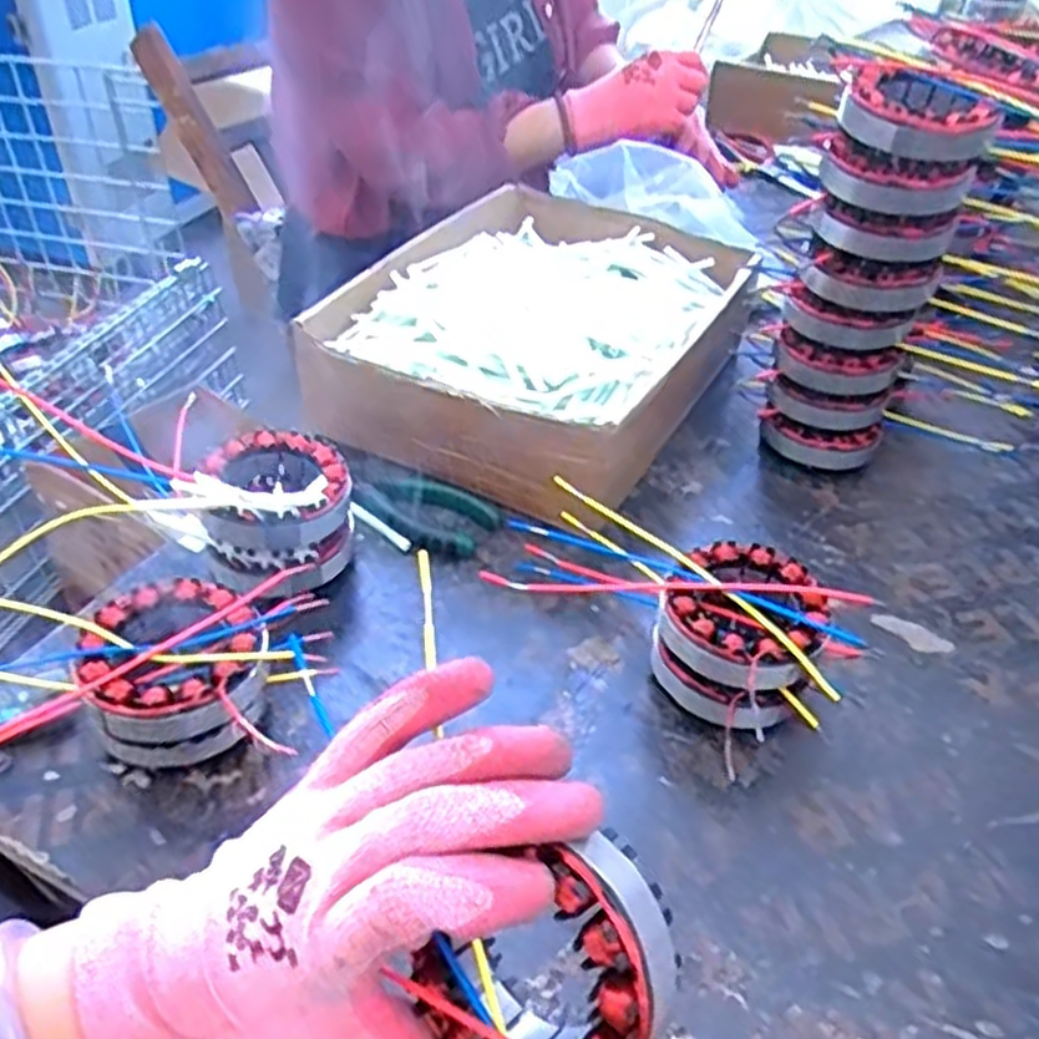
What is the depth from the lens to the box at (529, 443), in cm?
70.0
